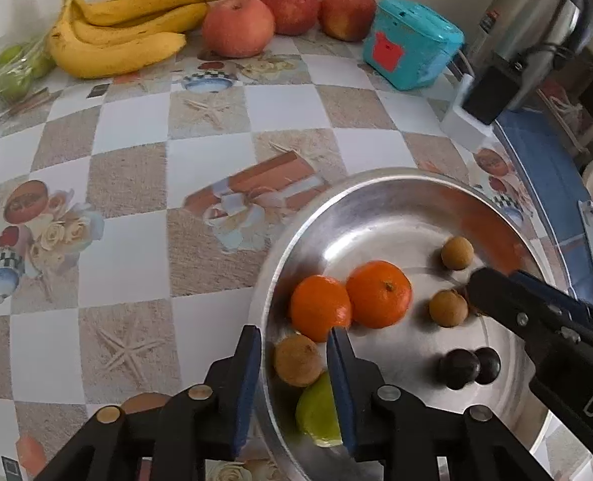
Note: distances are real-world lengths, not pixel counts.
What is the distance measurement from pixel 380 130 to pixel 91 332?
273 millimetres

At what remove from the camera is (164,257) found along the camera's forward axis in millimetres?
181

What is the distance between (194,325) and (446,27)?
346 millimetres

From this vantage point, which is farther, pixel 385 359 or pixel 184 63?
pixel 184 63

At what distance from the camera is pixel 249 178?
0.213 m

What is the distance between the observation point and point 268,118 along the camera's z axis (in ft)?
0.786

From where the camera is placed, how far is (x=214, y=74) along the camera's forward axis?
0.842 feet

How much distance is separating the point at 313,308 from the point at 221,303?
5.8 centimetres

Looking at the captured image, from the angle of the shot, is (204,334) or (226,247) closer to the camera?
(204,334)

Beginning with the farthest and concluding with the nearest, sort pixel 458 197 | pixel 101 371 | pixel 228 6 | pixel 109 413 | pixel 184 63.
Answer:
pixel 184 63 > pixel 228 6 > pixel 458 197 > pixel 101 371 > pixel 109 413

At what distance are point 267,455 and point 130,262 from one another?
0.144 metres

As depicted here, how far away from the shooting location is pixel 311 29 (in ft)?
1.084

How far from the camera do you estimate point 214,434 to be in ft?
0.201

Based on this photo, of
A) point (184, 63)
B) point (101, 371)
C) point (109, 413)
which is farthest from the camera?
point (184, 63)

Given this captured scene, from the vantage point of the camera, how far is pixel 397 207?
208mm

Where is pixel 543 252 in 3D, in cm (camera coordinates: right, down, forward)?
(24.9, 0.9, 23.7)

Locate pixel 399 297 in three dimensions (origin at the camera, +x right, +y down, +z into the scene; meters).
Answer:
(0.057, 0.031, 0.160)

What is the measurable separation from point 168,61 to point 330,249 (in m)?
0.255

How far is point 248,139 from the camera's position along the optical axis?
0.227 m

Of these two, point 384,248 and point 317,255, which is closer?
point 317,255

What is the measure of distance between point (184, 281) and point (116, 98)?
0.638 feet

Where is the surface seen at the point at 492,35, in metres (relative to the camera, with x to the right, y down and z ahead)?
(0.266, -0.282, 0.284)

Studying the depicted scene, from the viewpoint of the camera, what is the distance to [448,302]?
174 mm
